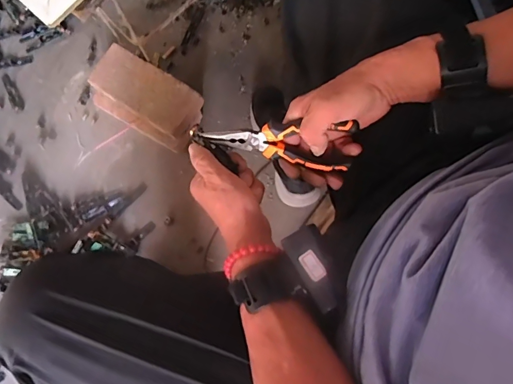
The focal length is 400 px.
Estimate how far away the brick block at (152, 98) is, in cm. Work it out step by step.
Endpoints: (94, 67), (196, 127)
Actual size ≈ 25.6 cm
Apparent size = √((196 - 94)² + (127 - 67)²) = 118 px
Distance = focal length · actual size / apparent size = 400 · 25.6 / 118 = 86.8 cm
